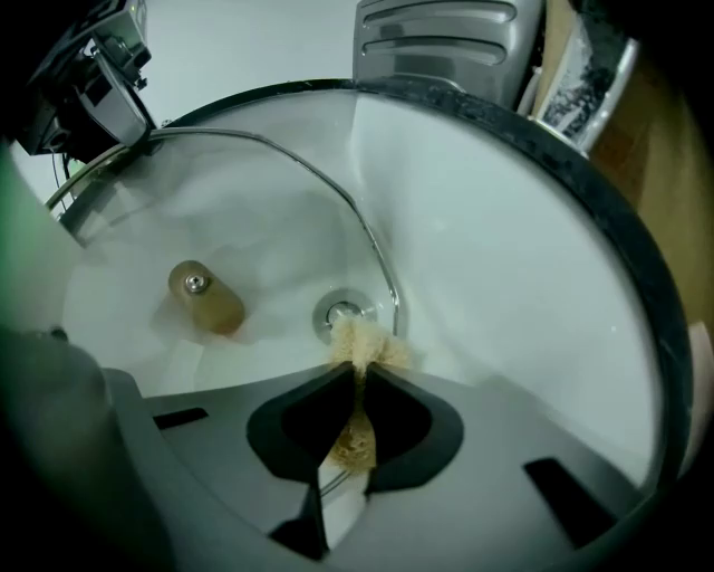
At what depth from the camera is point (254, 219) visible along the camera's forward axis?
162mm

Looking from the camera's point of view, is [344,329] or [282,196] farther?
[282,196]

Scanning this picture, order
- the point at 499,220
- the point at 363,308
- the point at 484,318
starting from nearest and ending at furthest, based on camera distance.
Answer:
the point at 499,220 < the point at 484,318 < the point at 363,308

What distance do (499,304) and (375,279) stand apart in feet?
0.340

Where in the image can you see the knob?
[206, 296]

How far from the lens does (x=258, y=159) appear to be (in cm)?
15.7

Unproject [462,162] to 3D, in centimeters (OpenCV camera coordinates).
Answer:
(6.2, -7.2, 7.9)

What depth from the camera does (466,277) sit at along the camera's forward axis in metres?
0.100

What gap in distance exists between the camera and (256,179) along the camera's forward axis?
162 millimetres

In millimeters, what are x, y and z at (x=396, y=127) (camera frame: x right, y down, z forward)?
(33, -137, 116)

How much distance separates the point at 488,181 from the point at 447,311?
9.2 centimetres

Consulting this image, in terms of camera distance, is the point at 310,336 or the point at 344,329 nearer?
the point at 344,329

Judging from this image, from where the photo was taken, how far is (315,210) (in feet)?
0.593

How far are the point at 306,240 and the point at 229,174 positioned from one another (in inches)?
5.10

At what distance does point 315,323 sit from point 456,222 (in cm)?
13.7

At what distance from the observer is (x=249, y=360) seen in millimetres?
129

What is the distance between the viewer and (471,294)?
0.100 meters

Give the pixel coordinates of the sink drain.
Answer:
(340, 313)

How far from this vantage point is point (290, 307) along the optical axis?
14.9cm
